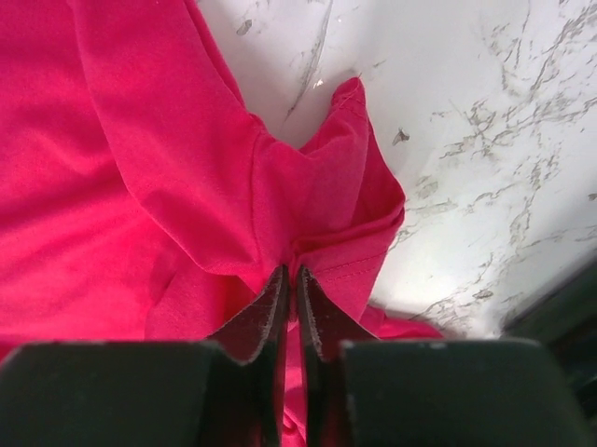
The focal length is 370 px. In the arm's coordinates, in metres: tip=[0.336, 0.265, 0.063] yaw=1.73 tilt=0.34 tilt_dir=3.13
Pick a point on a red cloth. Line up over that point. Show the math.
Red cloth: pixel (154, 204)
Spot straight below the gripper: (292, 275)
Error right in the image: about -0.056 m
Error up in the image: about 0.025 m
Image right, in the arm's axes = (cos(yaw), sin(yaw)) = (cos(1.73), sin(1.73)) = (-0.159, 0.987)
Image up, in the arm's axes = (-sin(yaw), cos(yaw)) = (-0.987, -0.159)
Move = error right * image right + error up * image up = -0.056 * (-0.159, 0.987) + 0.025 * (-0.987, -0.159) = (-0.016, -0.059) m
Target = tip + move = (0.336, 0.265) + (-0.016, -0.059) = (0.320, 0.206) m
Length of the move = sqrt((-0.016)^2 + (-0.059)^2) = 0.061 m
Already lined up (within 0.02 m)? 0.061 >= 0.02, so no
